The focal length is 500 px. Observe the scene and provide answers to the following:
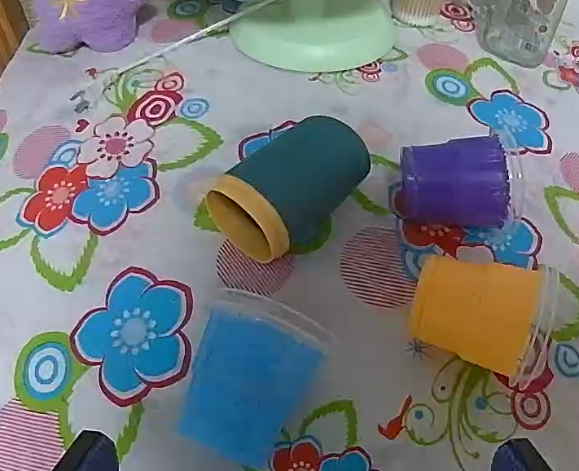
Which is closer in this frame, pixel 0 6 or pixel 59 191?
pixel 59 191

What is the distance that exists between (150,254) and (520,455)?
30.5 centimetres

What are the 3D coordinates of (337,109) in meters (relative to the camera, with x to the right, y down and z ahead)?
(0.043, -0.115, 0.446)

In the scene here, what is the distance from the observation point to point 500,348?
0.855 ft

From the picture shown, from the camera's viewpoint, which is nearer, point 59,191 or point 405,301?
point 405,301

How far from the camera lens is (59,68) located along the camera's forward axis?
499mm

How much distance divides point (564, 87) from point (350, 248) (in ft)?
1.12

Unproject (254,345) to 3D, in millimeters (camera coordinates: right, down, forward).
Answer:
(-18, 55, 247)

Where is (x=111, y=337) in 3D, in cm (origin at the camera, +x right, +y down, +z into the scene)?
(-12.2, 6.7, 32.0)

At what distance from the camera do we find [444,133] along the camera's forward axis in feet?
1.41

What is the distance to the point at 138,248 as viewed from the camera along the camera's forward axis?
1.185 feet

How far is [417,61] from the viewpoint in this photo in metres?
0.49

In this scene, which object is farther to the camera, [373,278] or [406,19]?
[406,19]

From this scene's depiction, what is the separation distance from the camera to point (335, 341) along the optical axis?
12.54 inches

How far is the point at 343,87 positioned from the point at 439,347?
0.28 m

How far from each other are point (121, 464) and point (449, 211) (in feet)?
0.90

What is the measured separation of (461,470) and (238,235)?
0.22m

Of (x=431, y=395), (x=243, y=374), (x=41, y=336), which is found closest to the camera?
(x=243, y=374)

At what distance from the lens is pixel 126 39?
511 mm

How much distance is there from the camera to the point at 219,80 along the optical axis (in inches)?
18.61

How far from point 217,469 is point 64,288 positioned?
0.573 ft

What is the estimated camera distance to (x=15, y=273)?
35.0 centimetres

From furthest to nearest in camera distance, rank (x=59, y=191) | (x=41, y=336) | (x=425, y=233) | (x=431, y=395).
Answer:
(x=59, y=191) → (x=425, y=233) → (x=41, y=336) → (x=431, y=395)
